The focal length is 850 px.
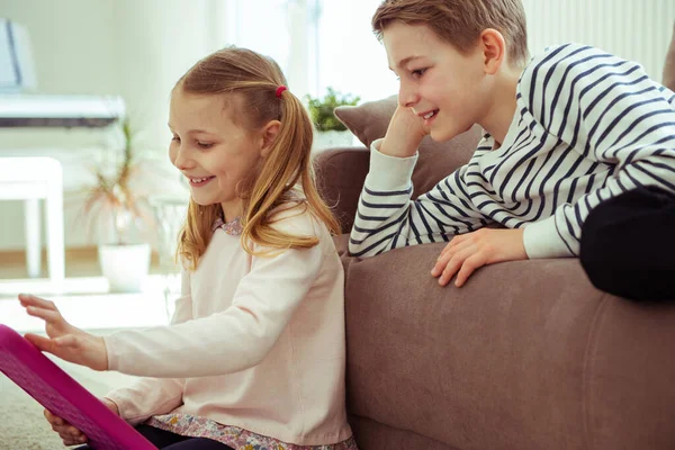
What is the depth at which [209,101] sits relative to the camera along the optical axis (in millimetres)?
1200

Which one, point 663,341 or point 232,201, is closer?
point 663,341

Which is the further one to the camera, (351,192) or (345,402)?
(351,192)

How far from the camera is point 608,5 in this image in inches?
121

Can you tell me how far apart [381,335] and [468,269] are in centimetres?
19

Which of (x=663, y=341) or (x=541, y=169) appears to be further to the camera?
(x=541, y=169)

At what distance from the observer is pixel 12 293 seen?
12.7 ft

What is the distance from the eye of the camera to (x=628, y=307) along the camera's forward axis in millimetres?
789

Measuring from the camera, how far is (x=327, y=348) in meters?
1.21

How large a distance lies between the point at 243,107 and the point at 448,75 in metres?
0.30

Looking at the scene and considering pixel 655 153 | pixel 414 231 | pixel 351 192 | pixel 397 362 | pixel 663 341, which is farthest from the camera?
pixel 351 192

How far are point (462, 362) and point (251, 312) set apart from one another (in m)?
0.27

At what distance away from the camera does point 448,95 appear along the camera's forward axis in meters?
1.23

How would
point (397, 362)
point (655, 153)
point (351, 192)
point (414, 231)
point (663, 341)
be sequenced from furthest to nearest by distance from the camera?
point (351, 192) → point (414, 231) → point (397, 362) → point (655, 153) → point (663, 341)

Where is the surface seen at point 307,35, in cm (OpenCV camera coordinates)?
(-15, -97, 439)

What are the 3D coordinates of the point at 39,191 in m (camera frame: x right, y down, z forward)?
(-1.33, -0.15, 3.83)

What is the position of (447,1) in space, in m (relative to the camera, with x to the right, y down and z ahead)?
(0.16, -0.32, 1.23)

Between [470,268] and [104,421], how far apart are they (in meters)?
0.46

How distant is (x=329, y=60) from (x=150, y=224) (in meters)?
1.24

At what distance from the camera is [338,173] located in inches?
62.6

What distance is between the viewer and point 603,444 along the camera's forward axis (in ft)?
2.66

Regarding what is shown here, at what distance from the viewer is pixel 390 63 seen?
126cm

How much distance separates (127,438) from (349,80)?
134 inches
